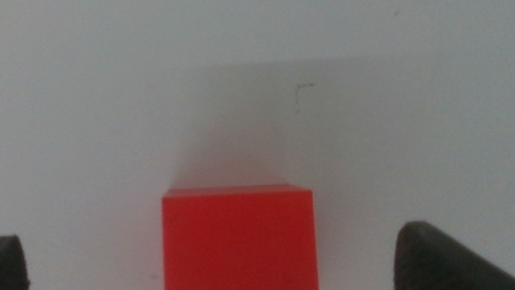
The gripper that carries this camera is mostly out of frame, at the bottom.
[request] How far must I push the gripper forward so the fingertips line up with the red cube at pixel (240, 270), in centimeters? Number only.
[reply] 6.1
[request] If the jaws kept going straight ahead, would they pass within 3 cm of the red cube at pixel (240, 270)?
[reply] No.
